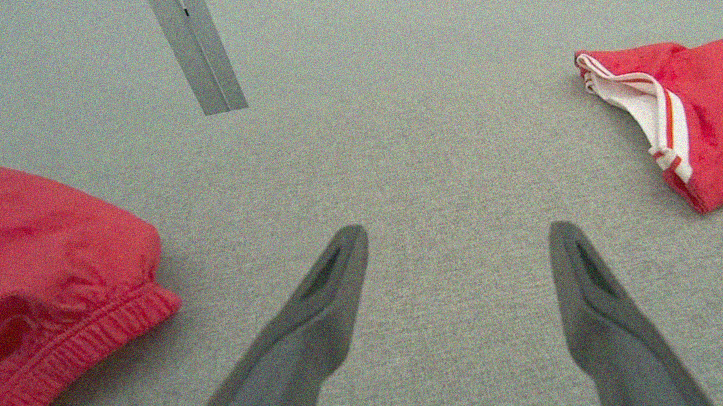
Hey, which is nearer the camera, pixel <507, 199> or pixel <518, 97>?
Pixel <507, 199>.
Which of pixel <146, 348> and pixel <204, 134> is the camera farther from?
Pixel <204, 134>.
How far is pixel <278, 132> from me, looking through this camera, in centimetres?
39.1 cm.
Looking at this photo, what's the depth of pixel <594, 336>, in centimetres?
7.5 cm.
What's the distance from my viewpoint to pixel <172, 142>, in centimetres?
42.3 cm.
